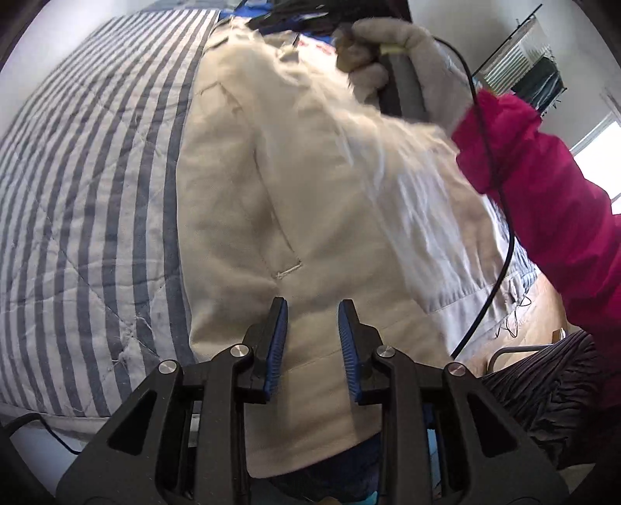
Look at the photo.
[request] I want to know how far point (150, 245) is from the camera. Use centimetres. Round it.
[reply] 13 centimetres
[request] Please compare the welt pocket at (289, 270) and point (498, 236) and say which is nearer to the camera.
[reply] the welt pocket at (289, 270)
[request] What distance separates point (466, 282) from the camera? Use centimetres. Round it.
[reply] 20 centimetres
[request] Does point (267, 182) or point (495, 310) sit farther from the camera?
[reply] point (495, 310)
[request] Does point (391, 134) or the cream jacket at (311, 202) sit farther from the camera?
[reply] point (391, 134)
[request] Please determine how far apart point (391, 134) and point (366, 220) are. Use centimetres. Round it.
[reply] 16 centimetres
